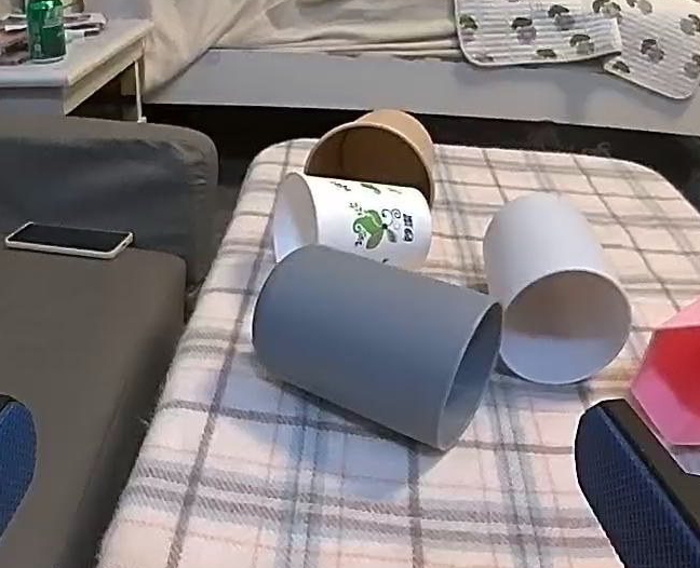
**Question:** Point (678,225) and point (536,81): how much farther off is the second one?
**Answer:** 97.5 centimeters.

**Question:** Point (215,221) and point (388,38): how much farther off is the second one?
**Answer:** 56.8 centimeters.

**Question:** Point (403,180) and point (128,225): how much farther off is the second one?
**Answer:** 40.0 centimeters.

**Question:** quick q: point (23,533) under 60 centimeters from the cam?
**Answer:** Yes.

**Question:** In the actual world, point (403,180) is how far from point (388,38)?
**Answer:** 112.5 centimeters.

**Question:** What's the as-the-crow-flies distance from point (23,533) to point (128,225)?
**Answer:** 47.8 centimeters.

